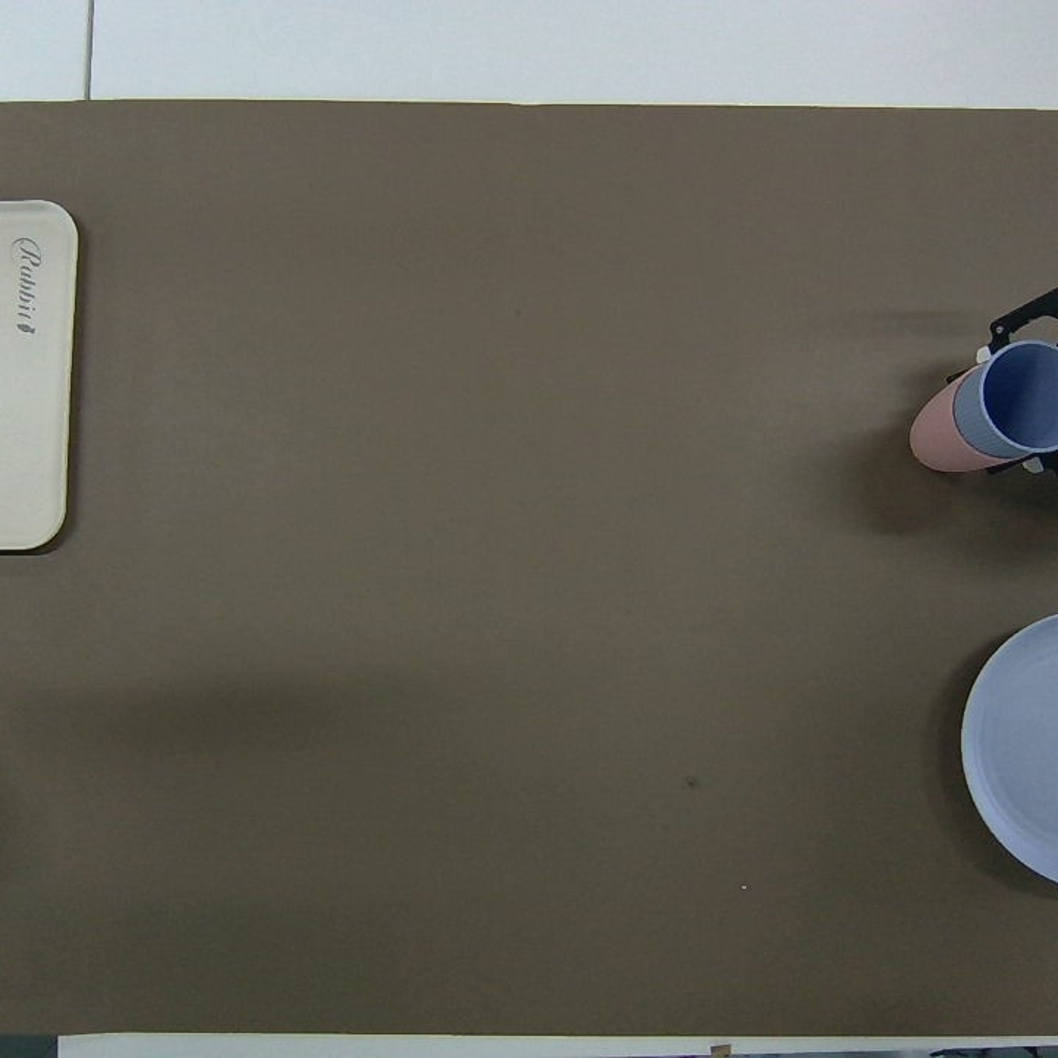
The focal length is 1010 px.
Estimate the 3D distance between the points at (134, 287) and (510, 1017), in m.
0.694
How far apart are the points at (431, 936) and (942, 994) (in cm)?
41.6
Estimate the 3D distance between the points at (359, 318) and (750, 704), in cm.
47.1
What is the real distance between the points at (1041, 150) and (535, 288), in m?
0.467
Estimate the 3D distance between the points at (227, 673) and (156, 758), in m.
0.090
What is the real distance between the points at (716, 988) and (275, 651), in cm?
45.4
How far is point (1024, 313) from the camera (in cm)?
77.6
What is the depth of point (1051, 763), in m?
0.829
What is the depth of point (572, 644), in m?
0.846
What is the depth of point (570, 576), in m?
0.852
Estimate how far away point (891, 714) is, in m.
0.841
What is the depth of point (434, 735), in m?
0.841
